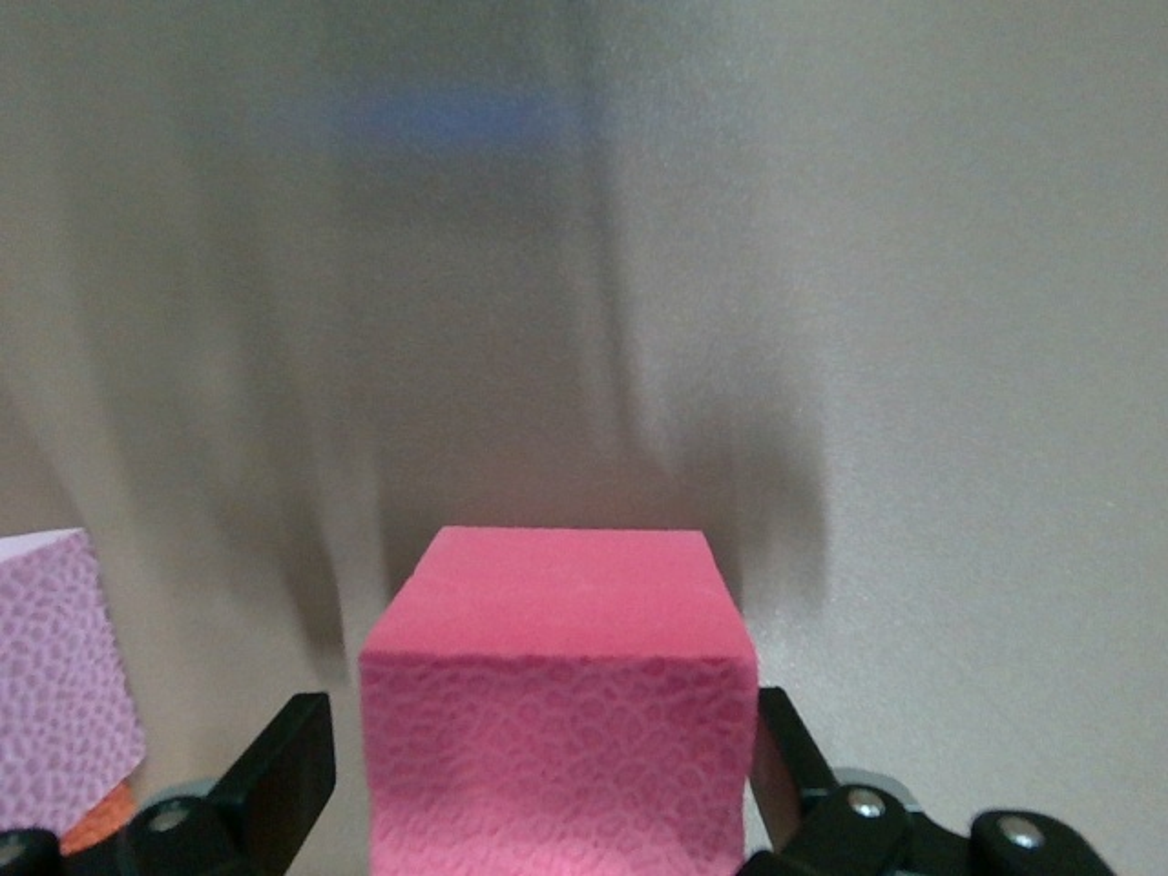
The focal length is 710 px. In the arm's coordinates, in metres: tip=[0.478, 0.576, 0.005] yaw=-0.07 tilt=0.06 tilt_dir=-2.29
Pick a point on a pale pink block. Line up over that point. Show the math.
Pale pink block: at (70, 730)
Going straight down, the gripper lands at: (542, 697)
Error right in the picture ≈ -0.101 m
Error up in the picture ≈ 0.000 m
Picture right, in the arm's axes = (cos(yaw), sin(yaw)) = (cos(-0.07), sin(-0.07)) = (0.998, -0.070)
Picture up, in the arm's axes = (-sin(yaw), cos(yaw)) = (0.070, 0.998)
Move = error right · picture right + error up · picture up = -0.101 · (0.998, -0.070) + 0.000 · (0.070, 0.998) = (-0.101, 0.007) m
Goal = tip + move = (0.478, 0.576) + (-0.101, 0.007) = (0.377, 0.583) m
Length of the move = √((-0.101)² + 0.007²) = 0.101 m
Lined up to begin with (within 0.02 m)? 0.101 ≥ 0.02, so no
